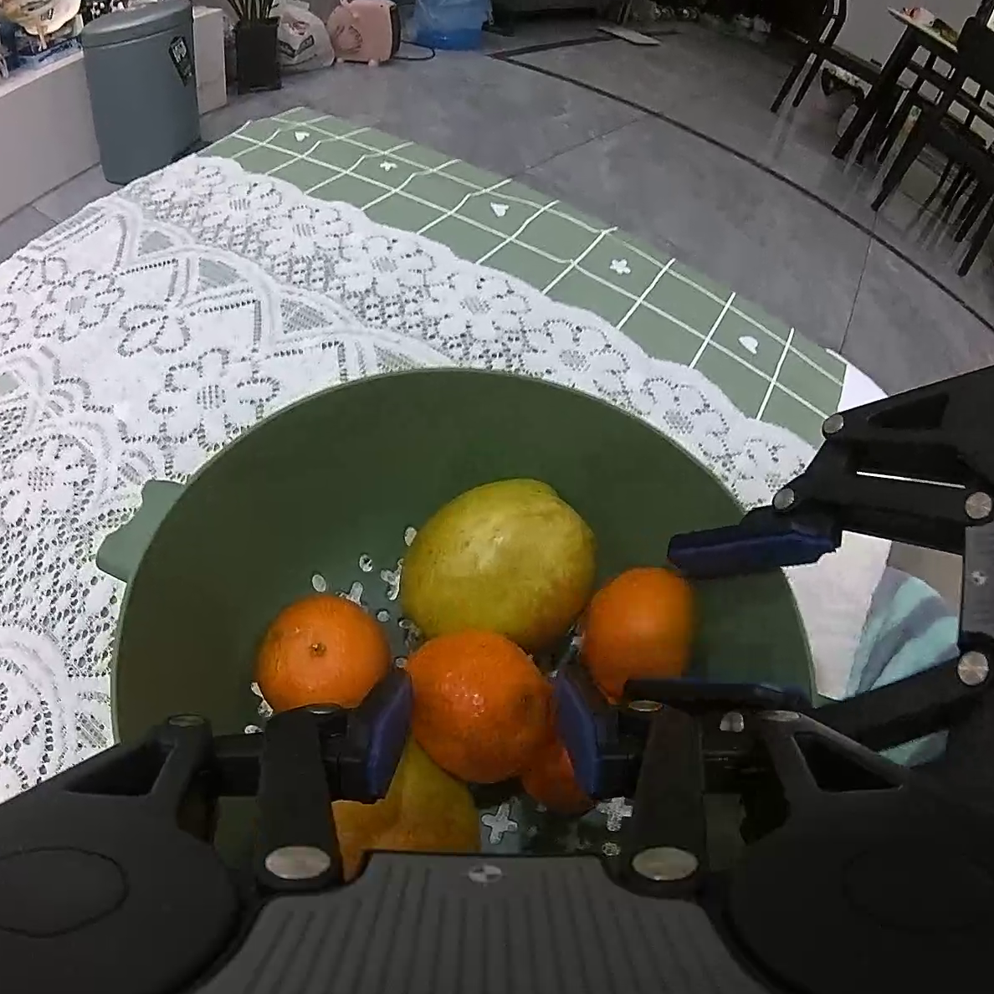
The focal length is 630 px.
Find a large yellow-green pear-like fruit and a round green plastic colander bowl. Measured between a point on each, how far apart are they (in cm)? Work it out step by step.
Large yellow-green pear-like fruit: pixel (499, 561), depth ≈ 19.6 cm
Round green plastic colander bowl: pixel (330, 477), depth ≈ 20.8 cm
Difference across the image ≈ 6.3 cm
Depth difference = 20.8 − 19.6 = 1.2 cm
Distance = √(difference across the image² + depth difference²) = √(6.3² + 1.2²) = 6.4 cm
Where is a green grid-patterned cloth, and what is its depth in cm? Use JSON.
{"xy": [565, 251], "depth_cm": 38.8}
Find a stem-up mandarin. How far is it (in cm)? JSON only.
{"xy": [322, 653], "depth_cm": 19.2}
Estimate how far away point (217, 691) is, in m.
0.180
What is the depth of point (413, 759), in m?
0.168
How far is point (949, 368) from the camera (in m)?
1.209
